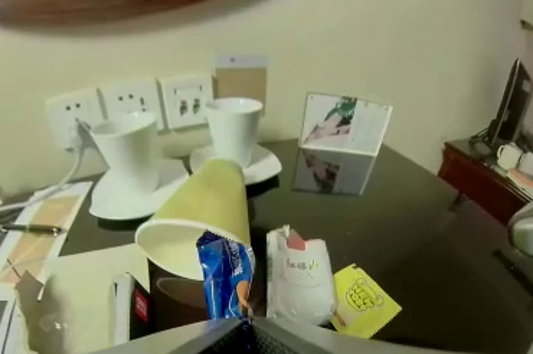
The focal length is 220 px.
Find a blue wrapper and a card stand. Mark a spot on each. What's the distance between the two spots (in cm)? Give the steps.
Blue wrapper: at (225, 274), depth: about 12.9 cm
Card stand: at (340, 144), depth: about 41.9 cm
Offset across the image: about 26.9 cm
Depth offset = 41.9 - 12.9 = 29.0 cm
Straight-line distance = sqrt(offset across the image^2 + depth offset^2) = sqrt(26.9^2 + 29.0^2) = 39.6 cm
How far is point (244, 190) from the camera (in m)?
0.230
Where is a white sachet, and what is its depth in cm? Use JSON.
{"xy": [297, 277], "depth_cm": 18.8}
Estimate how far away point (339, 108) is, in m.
0.375
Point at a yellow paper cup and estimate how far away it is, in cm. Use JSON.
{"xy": [200, 222], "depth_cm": 15.8}
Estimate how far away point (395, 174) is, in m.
0.359
